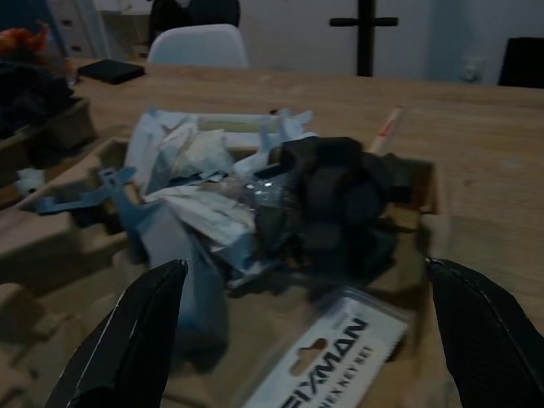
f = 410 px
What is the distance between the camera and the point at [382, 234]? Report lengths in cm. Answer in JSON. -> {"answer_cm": 25.7}
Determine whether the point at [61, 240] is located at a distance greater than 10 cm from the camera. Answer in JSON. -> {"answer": true}
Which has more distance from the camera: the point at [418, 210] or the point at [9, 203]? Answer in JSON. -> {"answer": "point at [9, 203]"}
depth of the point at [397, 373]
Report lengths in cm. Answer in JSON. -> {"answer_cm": 18.7}
